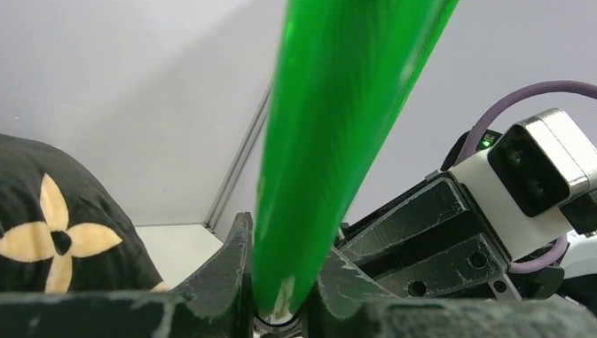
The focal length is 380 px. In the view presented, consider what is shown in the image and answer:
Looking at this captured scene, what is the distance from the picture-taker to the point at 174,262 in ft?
2.66

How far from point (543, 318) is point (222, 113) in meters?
0.99

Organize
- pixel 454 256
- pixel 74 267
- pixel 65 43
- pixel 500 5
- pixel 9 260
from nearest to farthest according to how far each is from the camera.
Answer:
pixel 454 256 < pixel 9 260 < pixel 74 267 < pixel 65 43 < pixel 500 5

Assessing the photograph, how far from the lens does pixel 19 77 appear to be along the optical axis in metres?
0.59

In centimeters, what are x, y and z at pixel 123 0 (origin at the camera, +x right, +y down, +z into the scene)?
(-30.8, -29.6, 66.4)

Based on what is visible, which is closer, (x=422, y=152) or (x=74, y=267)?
(x=74, y=267)

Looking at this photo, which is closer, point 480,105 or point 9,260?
point 9,260

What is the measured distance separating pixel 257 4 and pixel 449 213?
845mm

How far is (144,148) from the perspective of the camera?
83.9 centimetres

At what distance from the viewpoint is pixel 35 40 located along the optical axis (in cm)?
58.4

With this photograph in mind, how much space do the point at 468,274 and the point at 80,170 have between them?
55.4 cm

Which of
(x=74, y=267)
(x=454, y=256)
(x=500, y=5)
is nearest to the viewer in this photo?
(x=454, y=256)

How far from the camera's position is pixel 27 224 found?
414 mm

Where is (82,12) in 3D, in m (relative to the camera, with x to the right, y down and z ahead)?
(-0.357, -0.258, 0.620)

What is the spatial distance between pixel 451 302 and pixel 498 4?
0.95 metres

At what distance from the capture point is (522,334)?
0.108 feet

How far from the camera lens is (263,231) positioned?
79 mm

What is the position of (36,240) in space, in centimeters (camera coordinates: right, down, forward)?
(-29.4, 8.1, 41.7)

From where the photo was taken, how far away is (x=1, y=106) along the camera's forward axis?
585mm

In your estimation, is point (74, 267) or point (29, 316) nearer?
point (29, 316)

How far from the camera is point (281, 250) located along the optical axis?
0.08m

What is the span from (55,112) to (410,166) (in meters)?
0.73
